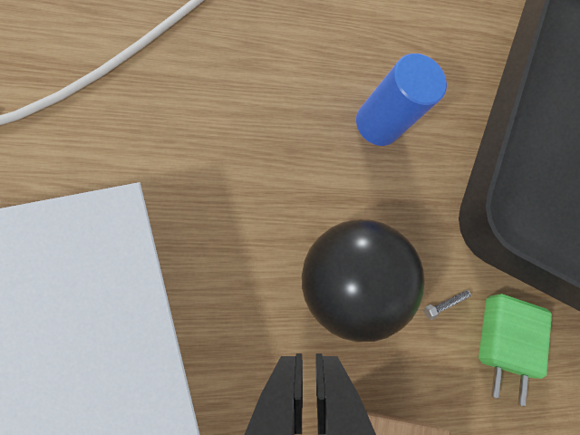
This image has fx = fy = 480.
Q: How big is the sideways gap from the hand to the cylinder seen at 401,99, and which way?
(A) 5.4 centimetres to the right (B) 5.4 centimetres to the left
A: (A) 5.4 centimetres to the right
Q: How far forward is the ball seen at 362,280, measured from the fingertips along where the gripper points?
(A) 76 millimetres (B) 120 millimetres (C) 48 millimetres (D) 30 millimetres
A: (B) 120 millimetres
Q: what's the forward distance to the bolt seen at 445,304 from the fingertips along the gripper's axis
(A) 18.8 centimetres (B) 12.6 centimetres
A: (A) 18.8 centimetres
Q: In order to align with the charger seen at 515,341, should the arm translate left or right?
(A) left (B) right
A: (B) right
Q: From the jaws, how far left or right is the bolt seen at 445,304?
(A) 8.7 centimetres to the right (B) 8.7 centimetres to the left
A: (A) 8.7 centimetres to the right
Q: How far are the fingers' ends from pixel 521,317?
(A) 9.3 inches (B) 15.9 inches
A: (A) 9.3 inches
